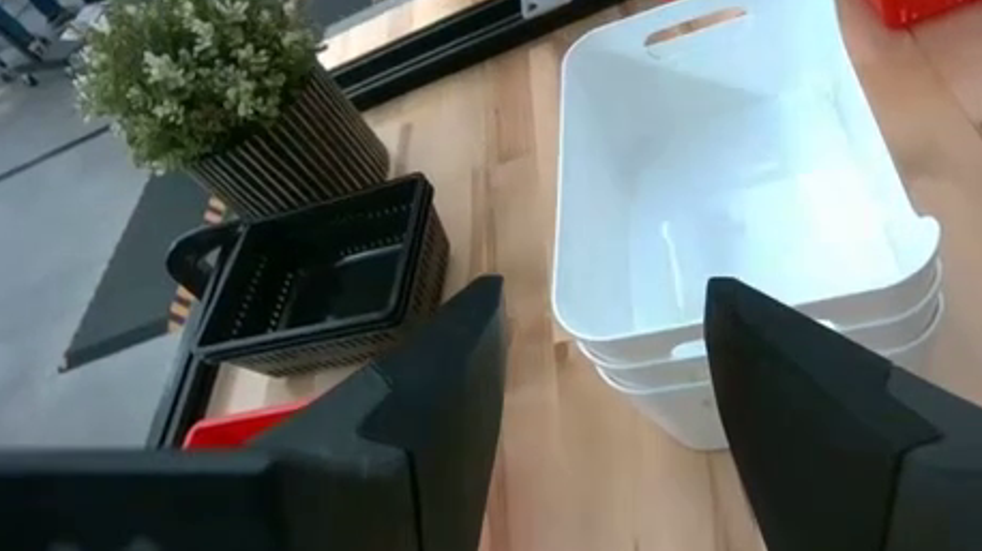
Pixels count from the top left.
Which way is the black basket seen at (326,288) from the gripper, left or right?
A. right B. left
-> B.
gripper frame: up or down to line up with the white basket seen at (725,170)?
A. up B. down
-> B.
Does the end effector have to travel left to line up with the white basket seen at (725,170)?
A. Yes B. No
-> B.
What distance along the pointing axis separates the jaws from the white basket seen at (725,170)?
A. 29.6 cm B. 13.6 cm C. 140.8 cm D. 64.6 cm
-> A.
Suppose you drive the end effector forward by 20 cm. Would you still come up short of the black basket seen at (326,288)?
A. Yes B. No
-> A.
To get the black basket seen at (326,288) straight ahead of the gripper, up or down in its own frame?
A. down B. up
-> A.
